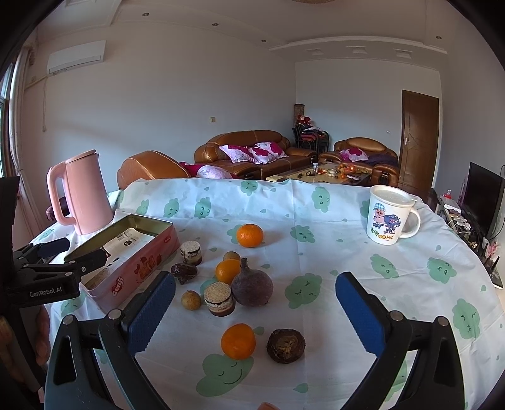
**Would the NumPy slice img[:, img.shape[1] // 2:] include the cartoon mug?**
yes

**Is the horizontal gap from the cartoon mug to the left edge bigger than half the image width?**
yes

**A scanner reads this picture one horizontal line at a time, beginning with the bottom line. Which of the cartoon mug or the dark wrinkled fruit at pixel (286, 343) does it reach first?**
the dark wrinkled fruit

